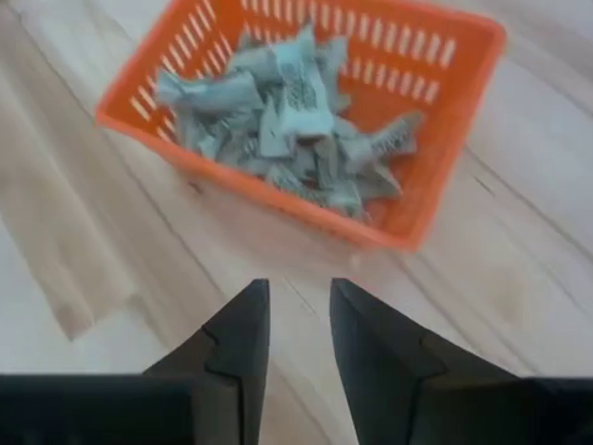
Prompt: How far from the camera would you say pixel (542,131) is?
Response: 8.8 inches

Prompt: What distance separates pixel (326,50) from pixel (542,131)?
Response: 4.8 inches

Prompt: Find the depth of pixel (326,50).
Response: 8.2 inches

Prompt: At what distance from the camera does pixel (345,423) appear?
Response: 7.1 inches

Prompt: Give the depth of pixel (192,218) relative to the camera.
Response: 8.6 inches

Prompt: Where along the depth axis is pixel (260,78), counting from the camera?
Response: 8.3 inches

